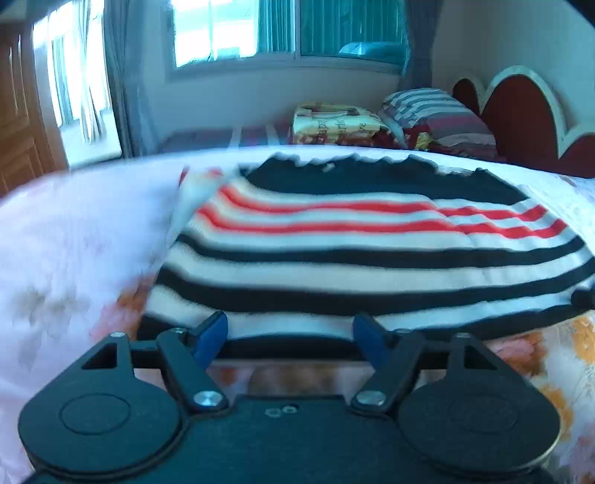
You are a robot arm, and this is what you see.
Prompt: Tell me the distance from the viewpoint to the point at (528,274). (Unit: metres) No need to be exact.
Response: 0.18 metres

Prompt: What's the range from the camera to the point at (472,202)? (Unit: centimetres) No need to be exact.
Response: 27 centimetres

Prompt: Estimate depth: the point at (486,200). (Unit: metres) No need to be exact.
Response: 0.28 metres

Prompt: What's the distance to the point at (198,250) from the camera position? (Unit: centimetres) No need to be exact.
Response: 18 centimetres

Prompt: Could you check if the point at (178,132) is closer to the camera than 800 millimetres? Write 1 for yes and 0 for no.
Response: 0

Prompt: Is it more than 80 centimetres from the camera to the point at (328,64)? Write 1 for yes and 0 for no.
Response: 1

